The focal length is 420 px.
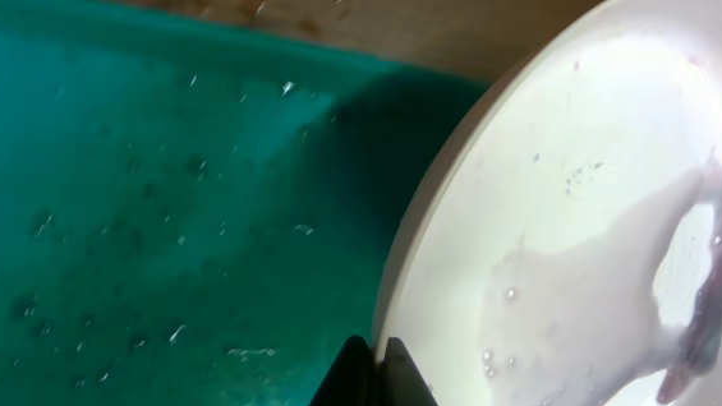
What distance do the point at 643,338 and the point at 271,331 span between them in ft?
0.503

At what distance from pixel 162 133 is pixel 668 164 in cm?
18.7

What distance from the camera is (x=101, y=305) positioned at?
0.568ft

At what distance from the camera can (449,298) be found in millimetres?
111

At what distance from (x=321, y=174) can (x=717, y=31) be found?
148mm

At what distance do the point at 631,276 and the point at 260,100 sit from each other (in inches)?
6.26

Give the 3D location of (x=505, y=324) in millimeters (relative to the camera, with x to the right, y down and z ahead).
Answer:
(43, 37, 122)

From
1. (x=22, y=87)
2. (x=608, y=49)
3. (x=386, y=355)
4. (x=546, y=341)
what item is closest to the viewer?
(x=386, y=355)

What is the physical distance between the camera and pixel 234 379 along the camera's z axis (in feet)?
0.619

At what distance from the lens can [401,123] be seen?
0.645 ft

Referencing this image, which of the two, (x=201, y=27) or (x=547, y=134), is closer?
(x=547, y=134)

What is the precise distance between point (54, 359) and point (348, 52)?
0.179 m

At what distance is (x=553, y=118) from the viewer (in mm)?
109

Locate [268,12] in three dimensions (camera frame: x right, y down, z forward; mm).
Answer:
(-39, -82, 181)

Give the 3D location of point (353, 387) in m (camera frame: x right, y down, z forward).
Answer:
(-0.001, 0.031, 0.069)

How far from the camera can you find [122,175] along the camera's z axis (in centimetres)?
17.1

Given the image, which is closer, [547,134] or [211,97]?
[547,134]

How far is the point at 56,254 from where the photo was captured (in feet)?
0.551

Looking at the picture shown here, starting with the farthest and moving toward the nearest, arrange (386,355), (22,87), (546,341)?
(22,87), (546,341), (386,355)

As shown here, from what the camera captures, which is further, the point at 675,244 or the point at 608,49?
the point at 675,244

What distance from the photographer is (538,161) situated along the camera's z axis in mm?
111

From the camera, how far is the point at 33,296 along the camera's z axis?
0.168 m

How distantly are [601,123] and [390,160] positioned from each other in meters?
0.098
